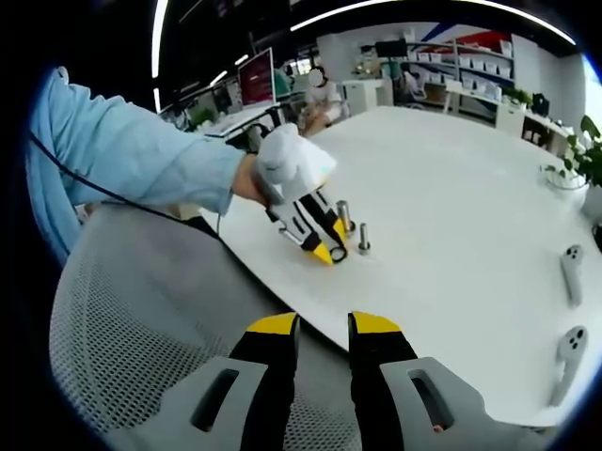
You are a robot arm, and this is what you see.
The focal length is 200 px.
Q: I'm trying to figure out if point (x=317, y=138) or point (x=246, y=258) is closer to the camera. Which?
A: point (x=246, y=258)
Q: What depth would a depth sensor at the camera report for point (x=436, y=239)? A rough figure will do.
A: around 29 cm
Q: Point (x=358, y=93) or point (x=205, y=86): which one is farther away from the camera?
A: point (x=205, y=86)
